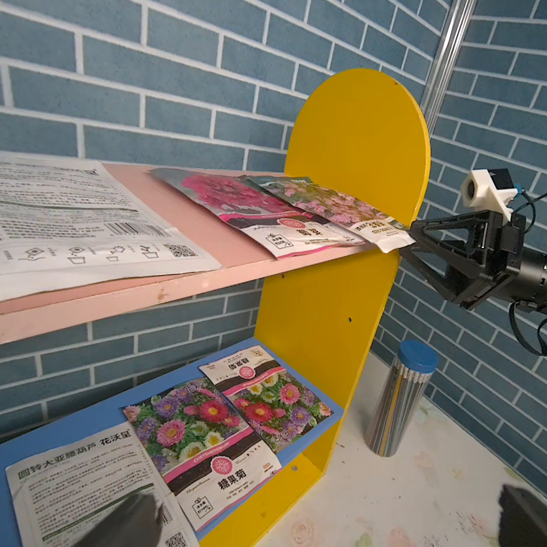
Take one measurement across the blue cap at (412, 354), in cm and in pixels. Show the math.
True size: about 6.7 cm
Edges: (398, 350), (437, 363)
Size in the image = sqrt((437 - 398)^2 + (363 - 350)^2) = 41 px
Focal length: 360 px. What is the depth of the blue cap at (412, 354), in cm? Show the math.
Depth = focal length * true size / size in the image = 360 * 6.7 / 41 = 58.8 cm
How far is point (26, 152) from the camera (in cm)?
38.1
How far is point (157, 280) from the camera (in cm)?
18.3
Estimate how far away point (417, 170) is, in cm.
39.2
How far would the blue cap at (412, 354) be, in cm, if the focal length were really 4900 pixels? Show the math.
Depth = focal length * true size / size in the image = 4900 * 6.7 / 41 = 800.7 cm
